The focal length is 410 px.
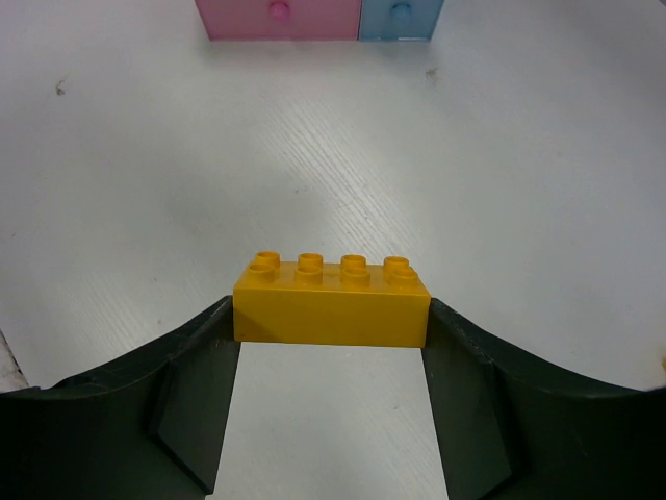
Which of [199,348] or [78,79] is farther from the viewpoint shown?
[78,79]

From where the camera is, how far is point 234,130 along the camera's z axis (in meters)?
0.375

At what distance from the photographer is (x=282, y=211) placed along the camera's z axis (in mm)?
354

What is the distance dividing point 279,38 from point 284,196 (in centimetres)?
16.9

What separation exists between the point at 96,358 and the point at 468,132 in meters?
0.372

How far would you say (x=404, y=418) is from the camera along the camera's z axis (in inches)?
12.20

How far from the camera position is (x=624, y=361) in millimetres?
324

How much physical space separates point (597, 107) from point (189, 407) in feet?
1.463

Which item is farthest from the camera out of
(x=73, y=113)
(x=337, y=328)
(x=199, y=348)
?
(x=73, y=113)

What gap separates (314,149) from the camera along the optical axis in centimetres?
37.1

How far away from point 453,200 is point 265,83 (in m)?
0.207

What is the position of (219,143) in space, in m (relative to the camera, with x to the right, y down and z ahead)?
(-0.100, -0.095, 0.371)

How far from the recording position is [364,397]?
314mm

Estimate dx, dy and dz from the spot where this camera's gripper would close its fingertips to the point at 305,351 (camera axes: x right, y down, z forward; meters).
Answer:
(-0.019, 0.060, 0.173)

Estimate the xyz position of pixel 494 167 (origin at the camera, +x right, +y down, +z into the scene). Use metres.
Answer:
(0.149, -0.073, 0.369)

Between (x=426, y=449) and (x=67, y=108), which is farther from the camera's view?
(x=67, y=108)

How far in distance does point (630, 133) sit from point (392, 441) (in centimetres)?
35.3

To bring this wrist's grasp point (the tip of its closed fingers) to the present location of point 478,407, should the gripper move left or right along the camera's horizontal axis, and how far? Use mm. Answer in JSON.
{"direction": "right", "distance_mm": 31}

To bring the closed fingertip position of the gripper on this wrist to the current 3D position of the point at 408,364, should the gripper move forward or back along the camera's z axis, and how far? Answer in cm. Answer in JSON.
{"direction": "forward", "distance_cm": 17.2}

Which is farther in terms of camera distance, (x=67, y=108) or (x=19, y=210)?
(x=67, y=108)

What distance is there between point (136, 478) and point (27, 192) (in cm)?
37.7

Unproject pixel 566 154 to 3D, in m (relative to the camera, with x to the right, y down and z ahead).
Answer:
(0.218, -0.086, 0.373)

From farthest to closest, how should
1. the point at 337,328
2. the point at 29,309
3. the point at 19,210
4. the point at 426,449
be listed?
the point at 19,210, the point at 29,309, the point at 426,449, the point at 337,328

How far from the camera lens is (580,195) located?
1.190ft

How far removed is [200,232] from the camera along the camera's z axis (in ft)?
1.141

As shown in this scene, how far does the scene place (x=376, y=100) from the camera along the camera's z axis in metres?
0.386

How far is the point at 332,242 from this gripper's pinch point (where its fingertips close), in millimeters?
200
